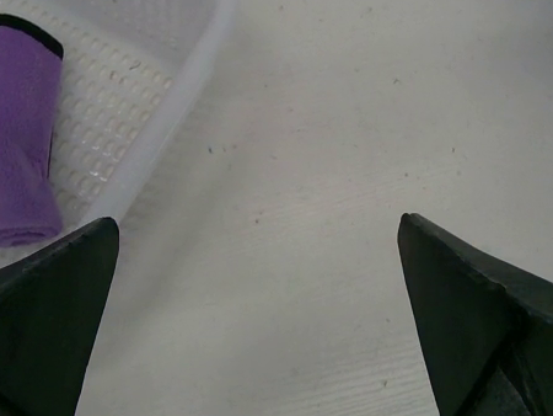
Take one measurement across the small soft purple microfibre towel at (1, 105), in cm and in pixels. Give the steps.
Physical span: about 14.9 cm
Edge pixels: (1, 15), (1, 246)
Span in the image = 246 - 15 = 231 px
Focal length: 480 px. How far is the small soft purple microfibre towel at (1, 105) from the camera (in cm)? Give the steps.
Distance = focal length * physical span / span in the image = 480 * 14.9 / 231 = 31.0 cm
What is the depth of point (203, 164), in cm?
35.3
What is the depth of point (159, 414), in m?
0.303
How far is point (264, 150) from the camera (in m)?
0.360
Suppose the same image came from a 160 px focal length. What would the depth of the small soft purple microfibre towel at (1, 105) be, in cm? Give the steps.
Distance = focal length * physical span / span in the image = 160 * 14.9 / 231 = 10.3 cm
